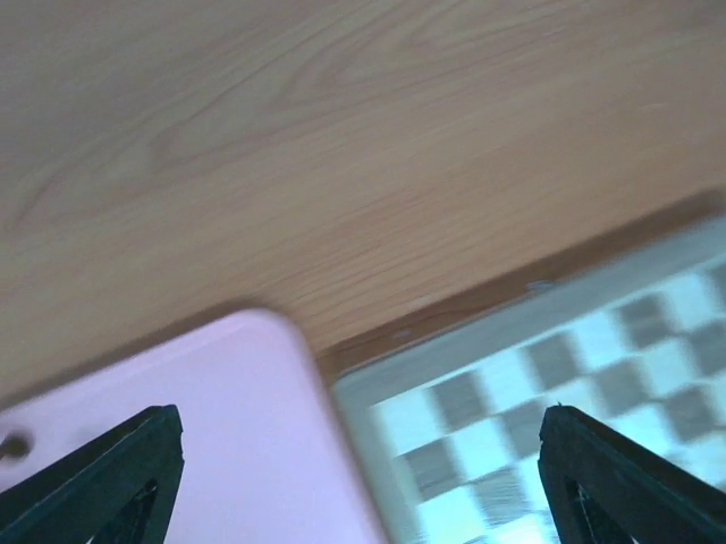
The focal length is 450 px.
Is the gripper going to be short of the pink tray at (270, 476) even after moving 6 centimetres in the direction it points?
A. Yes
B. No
A

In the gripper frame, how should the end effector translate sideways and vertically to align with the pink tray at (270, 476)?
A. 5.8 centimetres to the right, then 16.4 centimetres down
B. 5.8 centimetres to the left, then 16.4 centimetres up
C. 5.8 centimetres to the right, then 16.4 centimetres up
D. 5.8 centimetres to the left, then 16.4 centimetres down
D

